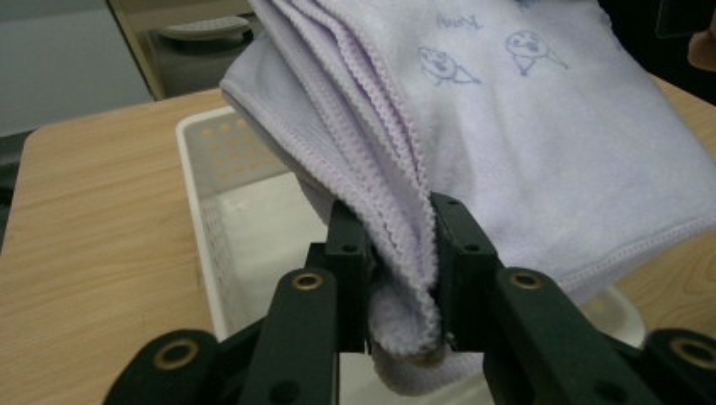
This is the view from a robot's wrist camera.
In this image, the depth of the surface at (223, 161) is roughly 0.340 metres.
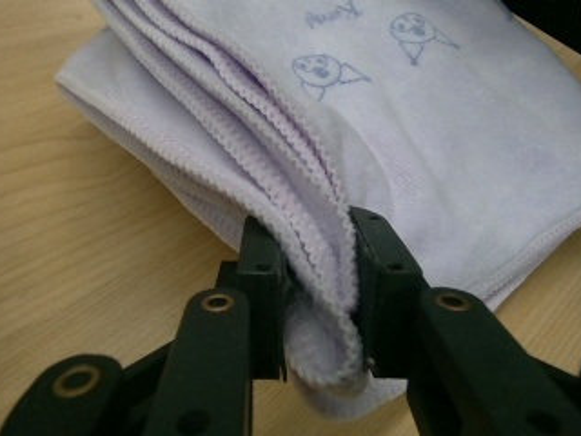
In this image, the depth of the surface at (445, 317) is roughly 0.068 metres.
